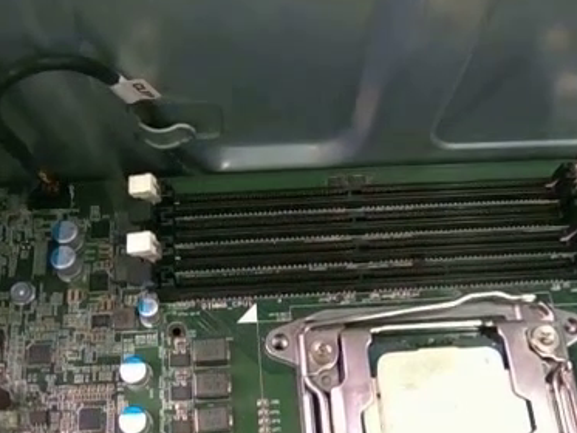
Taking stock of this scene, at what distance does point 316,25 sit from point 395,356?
3.82 inches

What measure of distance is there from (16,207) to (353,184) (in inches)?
4.59

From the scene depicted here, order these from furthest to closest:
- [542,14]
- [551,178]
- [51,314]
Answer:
[551,178]
[51,314]
[542,14]

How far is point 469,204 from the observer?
215 millimetres

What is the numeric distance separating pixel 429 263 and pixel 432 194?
0.083 ft

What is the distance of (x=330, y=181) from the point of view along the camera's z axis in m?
0.219

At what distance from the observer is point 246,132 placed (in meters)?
0.208

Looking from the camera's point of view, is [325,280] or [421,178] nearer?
[325,280]

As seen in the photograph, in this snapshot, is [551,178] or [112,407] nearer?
[112,407]

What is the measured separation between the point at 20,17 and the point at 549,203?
17.3 cm

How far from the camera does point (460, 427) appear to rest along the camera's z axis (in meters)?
0.176

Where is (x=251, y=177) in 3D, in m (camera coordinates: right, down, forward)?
(-0.013, -0.014, 0.219)

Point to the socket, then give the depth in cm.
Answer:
(449,424), 17.6 cm

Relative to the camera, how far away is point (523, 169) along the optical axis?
0.225 m

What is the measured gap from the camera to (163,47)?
0.554 ft

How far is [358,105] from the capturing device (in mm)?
199

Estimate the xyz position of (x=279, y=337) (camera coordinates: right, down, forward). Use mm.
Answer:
(-3, 39, 192)

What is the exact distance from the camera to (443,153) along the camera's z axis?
223mm
